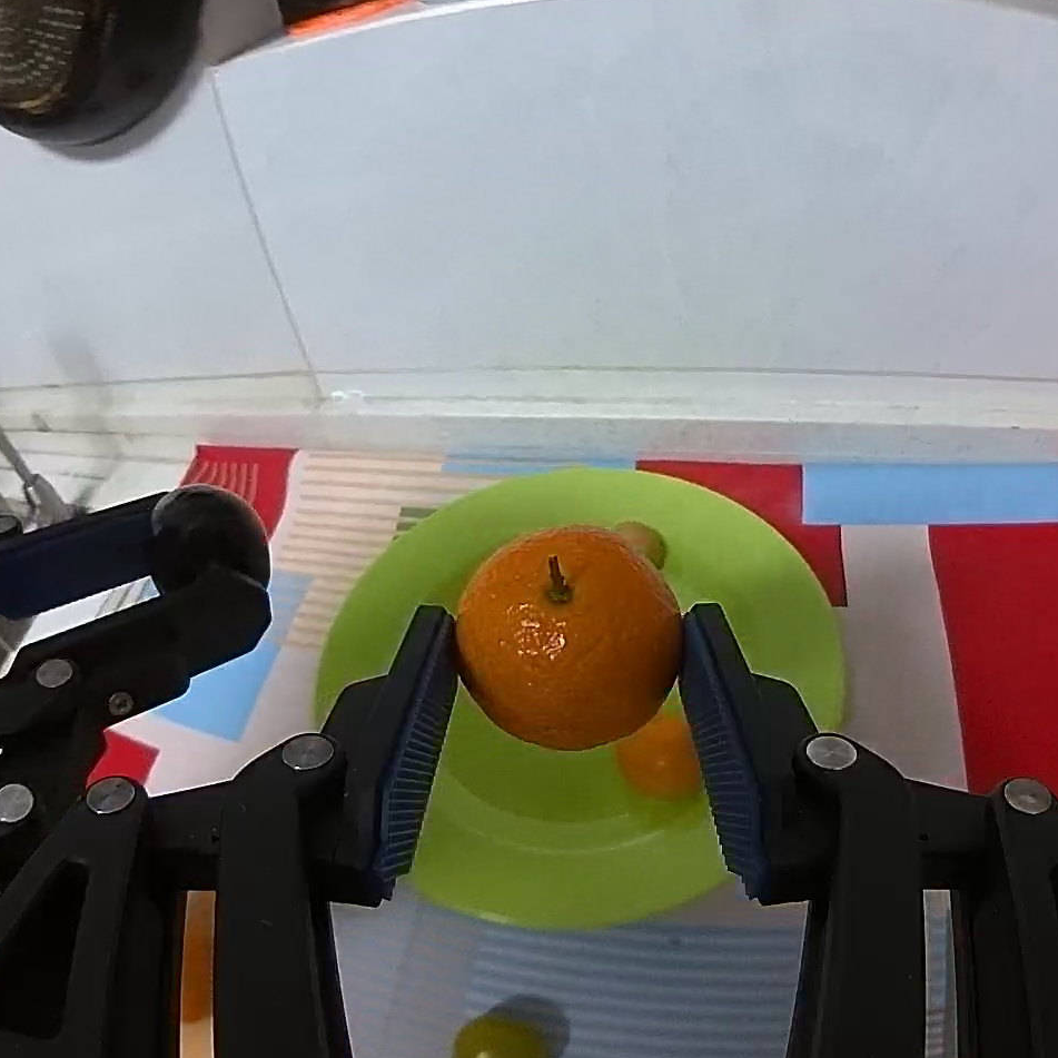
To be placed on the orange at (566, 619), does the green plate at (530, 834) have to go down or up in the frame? up
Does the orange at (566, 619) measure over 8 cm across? no
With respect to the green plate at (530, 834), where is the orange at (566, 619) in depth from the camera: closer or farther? closer
